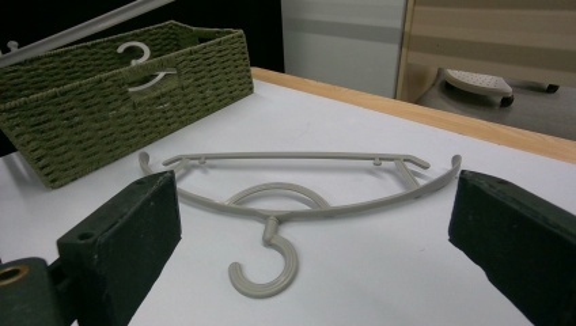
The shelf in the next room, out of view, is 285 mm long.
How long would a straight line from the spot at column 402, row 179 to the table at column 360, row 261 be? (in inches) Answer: approx. 5.1 inches
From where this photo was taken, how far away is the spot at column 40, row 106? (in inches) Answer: approx. 14.1 inches
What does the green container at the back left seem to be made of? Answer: Woven wicker-like material
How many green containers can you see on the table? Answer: One
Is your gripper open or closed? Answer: Open
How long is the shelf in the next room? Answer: 285 mm
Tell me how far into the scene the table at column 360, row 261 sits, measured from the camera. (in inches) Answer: approx. 10.6 inches
